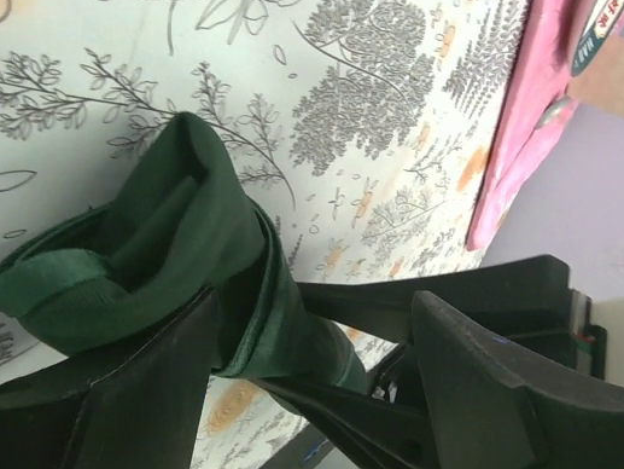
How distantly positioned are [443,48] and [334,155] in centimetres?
9.4

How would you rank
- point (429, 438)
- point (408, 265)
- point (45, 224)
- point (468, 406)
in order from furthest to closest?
1. point (408, 265)
2. point (429, 438)
3. point (45, 224)
4. point (468, 406)

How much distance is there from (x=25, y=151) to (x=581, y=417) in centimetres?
11.2

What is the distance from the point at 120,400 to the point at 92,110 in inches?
2.67

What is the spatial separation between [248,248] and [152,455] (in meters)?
0.068

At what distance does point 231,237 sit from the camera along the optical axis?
13.2 centimetres

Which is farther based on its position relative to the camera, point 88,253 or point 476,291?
point 476,291

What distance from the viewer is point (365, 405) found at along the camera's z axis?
0.578 feet

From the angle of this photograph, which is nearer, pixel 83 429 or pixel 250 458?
pixel 83 429

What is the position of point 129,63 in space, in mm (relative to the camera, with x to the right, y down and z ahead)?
(-43, -40, 112)

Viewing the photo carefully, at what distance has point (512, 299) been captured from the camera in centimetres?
16.7

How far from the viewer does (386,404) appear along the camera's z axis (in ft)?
0.575

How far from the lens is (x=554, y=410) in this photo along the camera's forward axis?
2.37 inches

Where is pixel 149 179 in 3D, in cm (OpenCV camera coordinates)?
(-4.1, -1.4, 11.9)

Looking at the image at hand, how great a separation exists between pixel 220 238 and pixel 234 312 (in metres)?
0.043

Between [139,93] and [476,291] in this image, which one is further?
[476,291]

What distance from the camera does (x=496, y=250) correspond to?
814 mm

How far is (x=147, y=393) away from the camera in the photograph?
9.0 centimetres

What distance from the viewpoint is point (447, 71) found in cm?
27.1

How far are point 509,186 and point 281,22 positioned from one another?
0.532m

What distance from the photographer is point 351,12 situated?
171mm

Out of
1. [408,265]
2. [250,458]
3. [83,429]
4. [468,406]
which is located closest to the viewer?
[83,429]

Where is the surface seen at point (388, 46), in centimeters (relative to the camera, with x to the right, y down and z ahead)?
(3.3, -8.0, 20.3)
